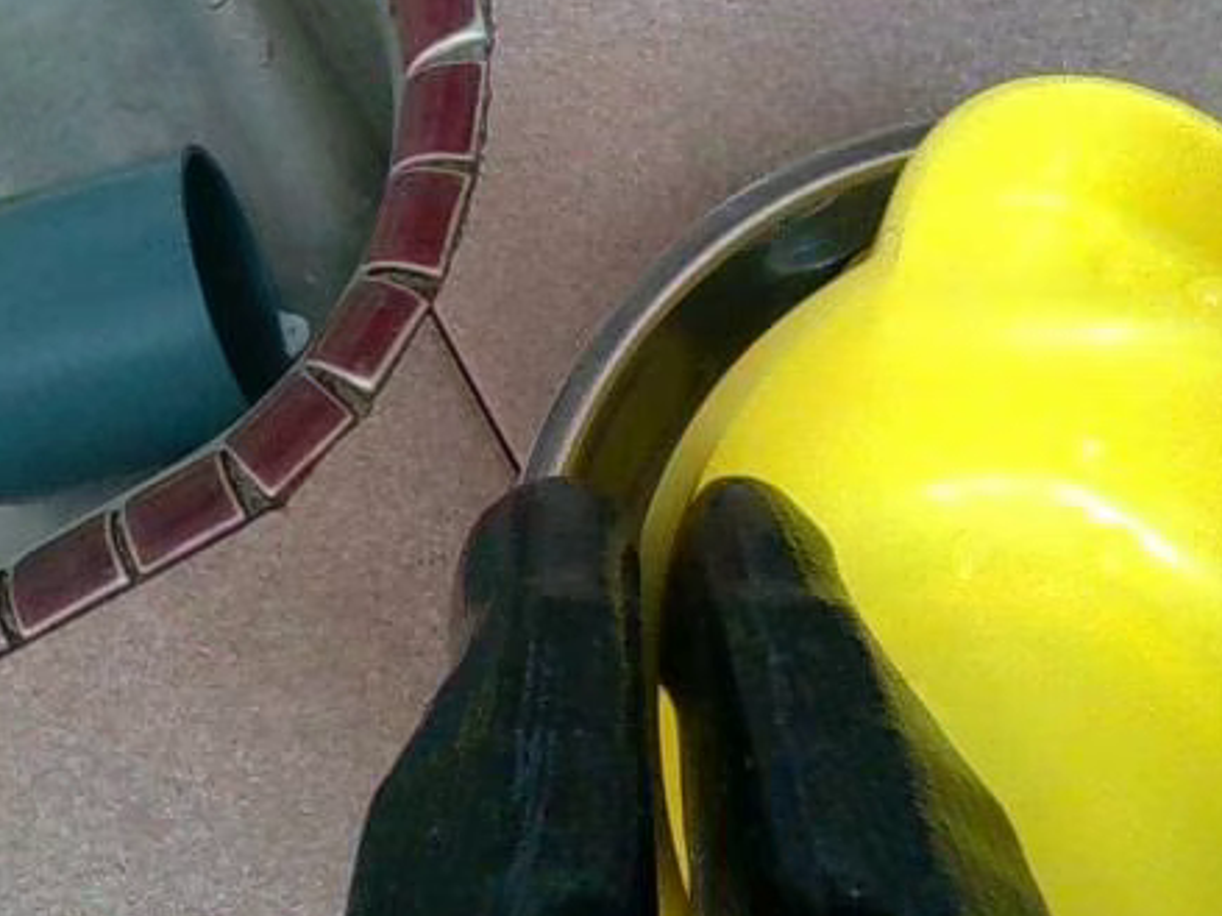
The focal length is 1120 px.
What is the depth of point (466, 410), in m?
0.164
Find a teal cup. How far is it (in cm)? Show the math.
Location: (57, 338)
Edge pixels: (22, 197), (100, 479)
Apparent size = √((100 − 22)² + (479 − 197)²) = 293 px
Actual size ≈ 7.1 cm
Distance = focal length × actual size ÷ apparent size = 1120 × 7.1 ÷ 293 = 27.1 cm
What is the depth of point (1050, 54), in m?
0.169
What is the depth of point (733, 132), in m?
0.169
